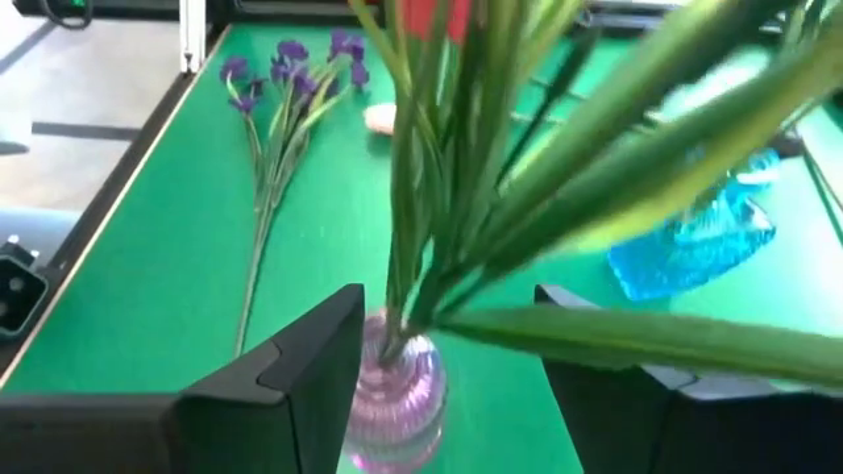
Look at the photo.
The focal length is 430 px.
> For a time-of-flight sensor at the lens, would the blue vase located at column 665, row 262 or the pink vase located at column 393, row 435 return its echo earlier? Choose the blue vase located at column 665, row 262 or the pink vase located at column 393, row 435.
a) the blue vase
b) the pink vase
b)
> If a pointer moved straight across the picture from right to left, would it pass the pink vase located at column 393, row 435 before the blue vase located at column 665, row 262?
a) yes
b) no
b)
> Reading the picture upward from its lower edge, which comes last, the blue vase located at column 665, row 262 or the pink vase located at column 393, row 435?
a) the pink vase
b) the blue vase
b)
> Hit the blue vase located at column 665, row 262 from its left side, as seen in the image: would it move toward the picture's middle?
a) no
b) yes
a)
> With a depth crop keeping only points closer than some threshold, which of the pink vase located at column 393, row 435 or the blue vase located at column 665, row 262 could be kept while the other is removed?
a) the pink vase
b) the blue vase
a)
